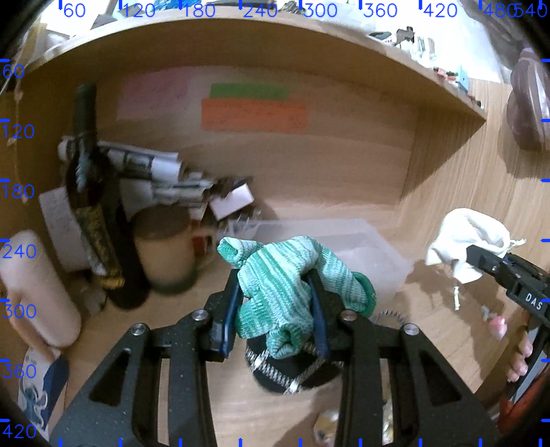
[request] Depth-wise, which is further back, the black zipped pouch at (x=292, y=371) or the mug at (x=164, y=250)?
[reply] The mug is the more distant one.
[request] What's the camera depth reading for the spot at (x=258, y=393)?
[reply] Estimated at 0.173 m.
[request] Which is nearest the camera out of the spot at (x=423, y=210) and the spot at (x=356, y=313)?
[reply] The spot at (x=356, y=313), I think.
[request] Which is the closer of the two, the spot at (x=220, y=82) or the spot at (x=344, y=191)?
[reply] The spot at (x=220, y=82) is closest.
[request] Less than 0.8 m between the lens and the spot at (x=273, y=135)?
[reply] yes
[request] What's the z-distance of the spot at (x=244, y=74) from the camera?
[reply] 0.317 m, roughly.
